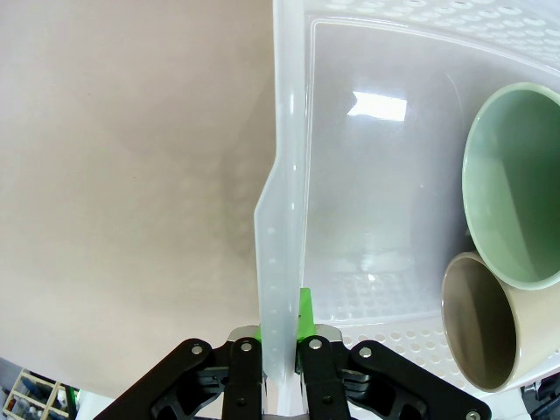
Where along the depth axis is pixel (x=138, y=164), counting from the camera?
155 mm
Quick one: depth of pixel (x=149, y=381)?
79 mm
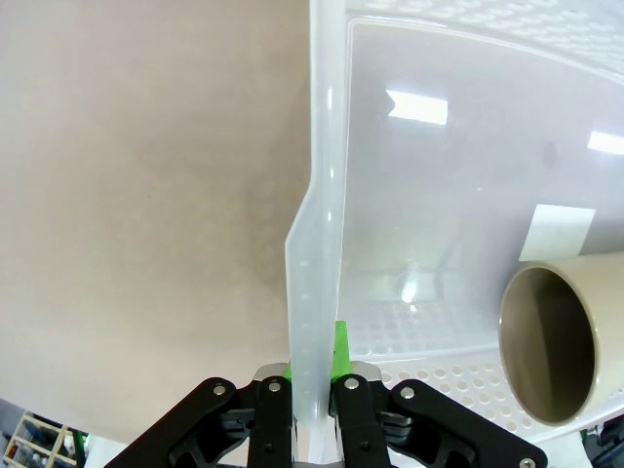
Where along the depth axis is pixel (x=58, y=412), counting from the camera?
293 mm
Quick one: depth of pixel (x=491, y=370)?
202 mm
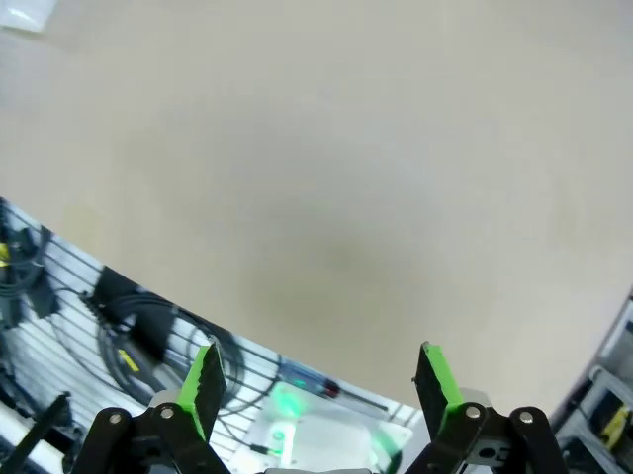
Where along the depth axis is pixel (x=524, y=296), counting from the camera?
326 mm
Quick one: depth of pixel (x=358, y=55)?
272 mm
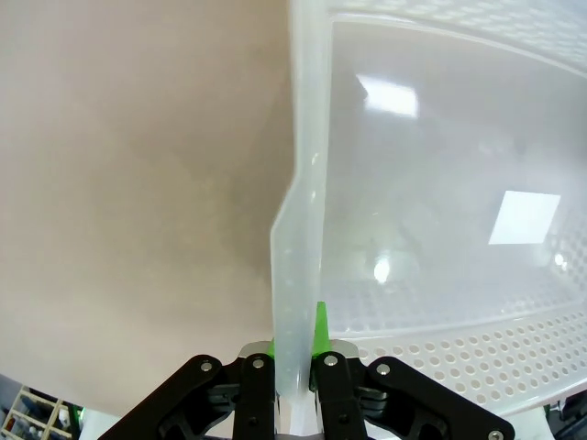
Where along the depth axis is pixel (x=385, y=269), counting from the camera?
183 mm
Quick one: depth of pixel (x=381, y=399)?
90 mm
